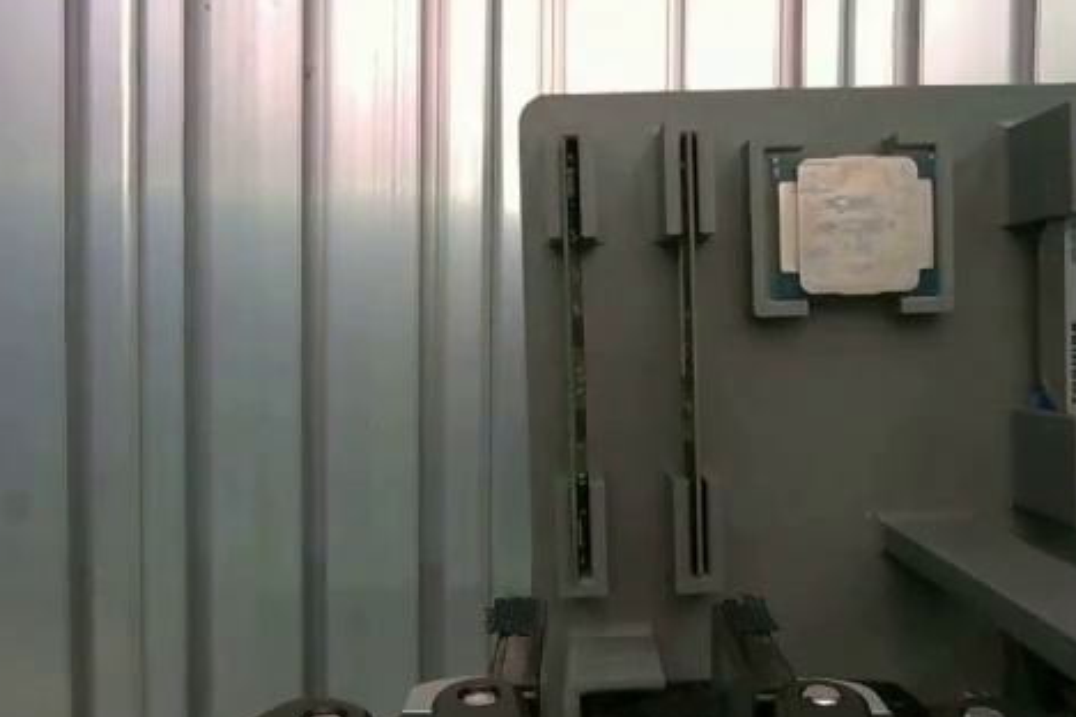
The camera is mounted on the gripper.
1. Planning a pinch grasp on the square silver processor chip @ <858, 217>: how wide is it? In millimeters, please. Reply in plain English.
The width across the square silver processor chip @ <858, 217> works out to 48 mm.
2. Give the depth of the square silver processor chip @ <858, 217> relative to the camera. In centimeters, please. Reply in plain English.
Measured from the camera, the square silver processor chip @ <858, 217> is 28.4 cm away.
